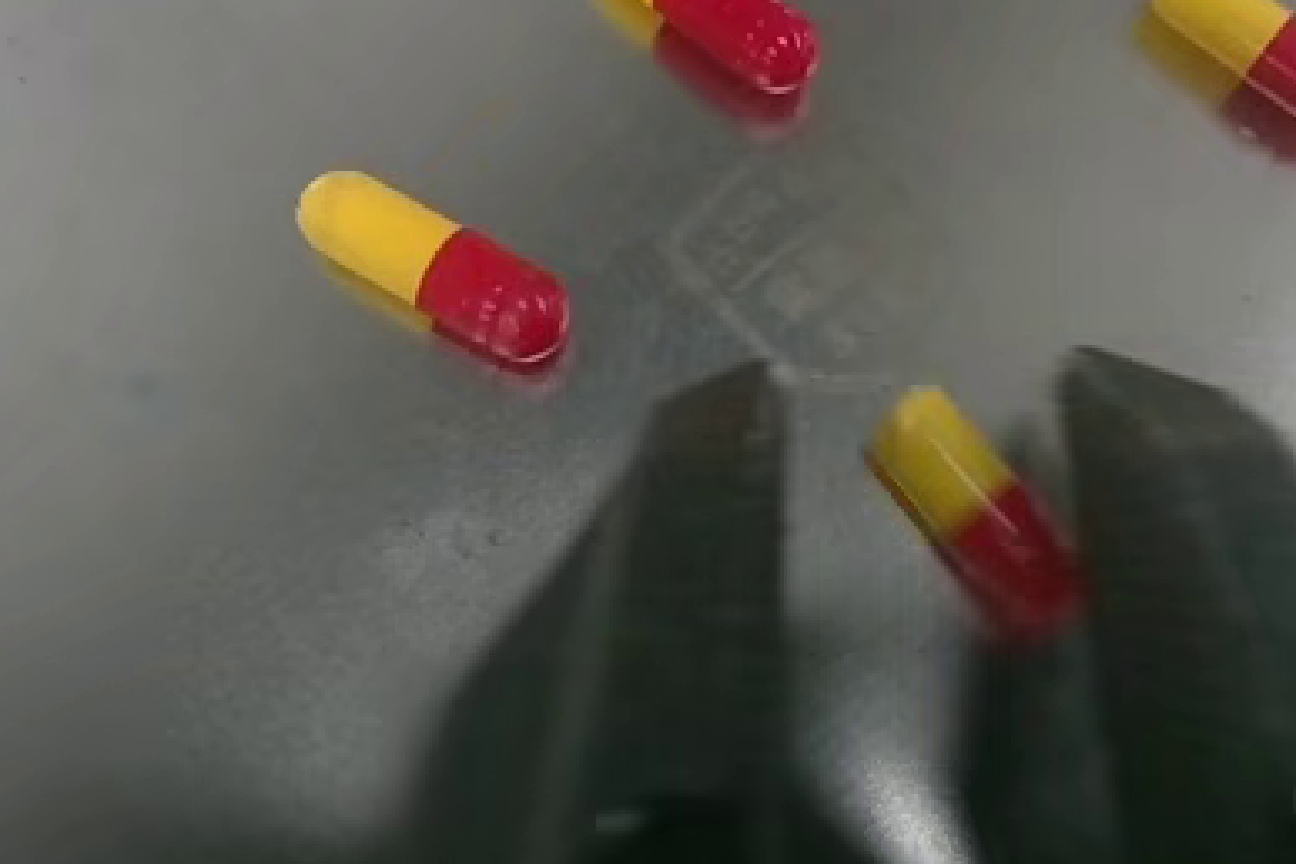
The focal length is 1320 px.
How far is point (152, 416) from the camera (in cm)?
10.1
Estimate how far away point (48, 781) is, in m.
0.090
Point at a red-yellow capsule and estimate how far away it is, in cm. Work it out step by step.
Pixel: (493, 303)
Endpoints: (303, 192), (564, 343)
Size in pixels = √((564 − 303)² + (343 − 192)²) = 302 px
Real size ≈ 2.5 cm
Distance from the camera = focal length × real size / size in pixels = 1320 × 2.5 / 302 = 10.9 cm
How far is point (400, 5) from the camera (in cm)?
11.9
